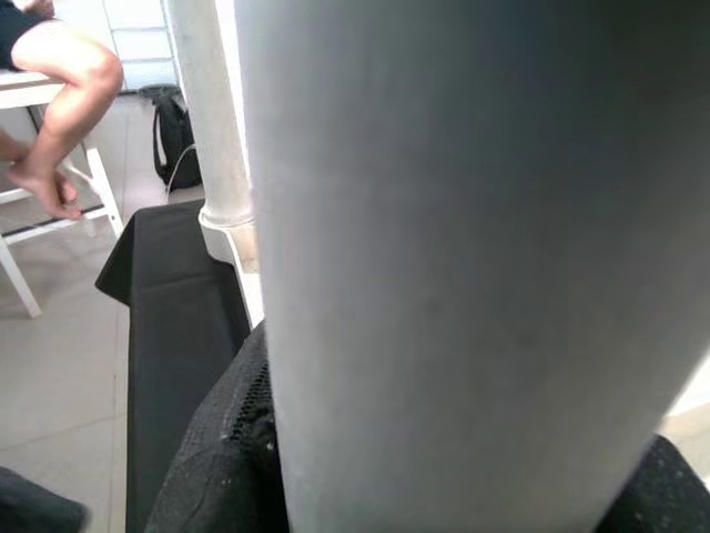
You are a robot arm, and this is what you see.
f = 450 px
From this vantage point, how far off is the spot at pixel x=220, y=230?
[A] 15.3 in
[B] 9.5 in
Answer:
A
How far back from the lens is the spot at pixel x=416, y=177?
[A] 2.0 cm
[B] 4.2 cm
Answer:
B
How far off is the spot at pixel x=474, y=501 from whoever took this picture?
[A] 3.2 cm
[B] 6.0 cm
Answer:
B
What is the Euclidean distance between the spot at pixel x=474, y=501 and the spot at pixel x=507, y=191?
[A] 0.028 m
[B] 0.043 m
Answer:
B
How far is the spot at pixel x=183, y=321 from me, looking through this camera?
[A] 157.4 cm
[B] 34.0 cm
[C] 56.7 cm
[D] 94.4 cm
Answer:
B
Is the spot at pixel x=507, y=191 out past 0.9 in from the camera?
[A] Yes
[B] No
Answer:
A
